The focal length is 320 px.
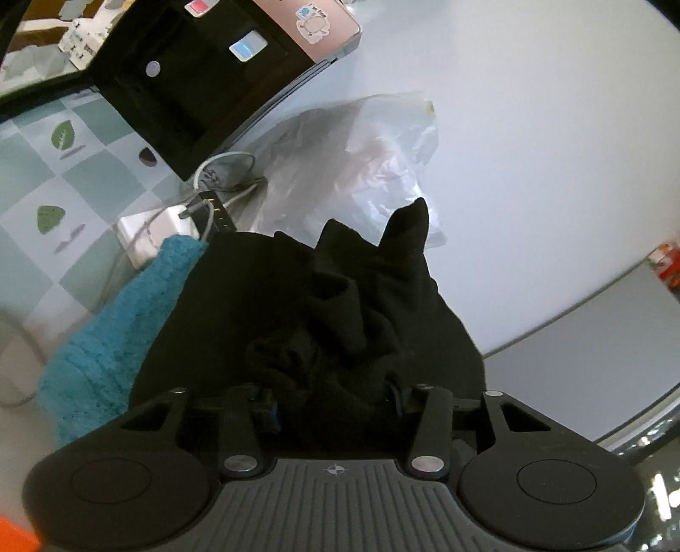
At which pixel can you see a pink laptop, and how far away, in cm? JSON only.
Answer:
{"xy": [314, 25], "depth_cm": 30.5}

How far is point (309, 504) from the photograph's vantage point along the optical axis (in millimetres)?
50

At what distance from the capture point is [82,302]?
0.727ft

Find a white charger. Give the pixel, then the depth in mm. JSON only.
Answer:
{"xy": [153, 234], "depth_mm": 291}

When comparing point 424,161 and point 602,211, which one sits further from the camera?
point 602,211

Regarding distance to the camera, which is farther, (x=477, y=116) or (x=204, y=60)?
(x=477, y=116)

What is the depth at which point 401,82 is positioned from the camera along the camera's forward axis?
0.553 m

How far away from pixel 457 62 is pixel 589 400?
3.287 ft

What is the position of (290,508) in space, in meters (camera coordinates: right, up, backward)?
(-0.008, -0.039, -0.049)

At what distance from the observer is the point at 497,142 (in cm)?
62.4

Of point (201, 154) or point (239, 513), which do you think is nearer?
point (239, 513)

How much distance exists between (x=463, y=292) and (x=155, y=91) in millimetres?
930

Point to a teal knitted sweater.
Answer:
(114,339)

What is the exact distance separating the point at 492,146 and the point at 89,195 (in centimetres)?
78.3

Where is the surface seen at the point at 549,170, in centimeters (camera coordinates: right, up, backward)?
(56.2, 33.0, -65.1)

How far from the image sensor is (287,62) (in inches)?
13.66

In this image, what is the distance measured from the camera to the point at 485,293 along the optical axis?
0.917 metres

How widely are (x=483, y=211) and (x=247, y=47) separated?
665mm

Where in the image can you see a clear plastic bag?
(361,169)

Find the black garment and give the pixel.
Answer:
(322, 306)

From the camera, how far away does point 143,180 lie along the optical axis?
13.73 inches

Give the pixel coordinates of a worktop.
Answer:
(34, 180)

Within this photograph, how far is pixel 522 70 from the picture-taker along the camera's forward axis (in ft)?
1.635
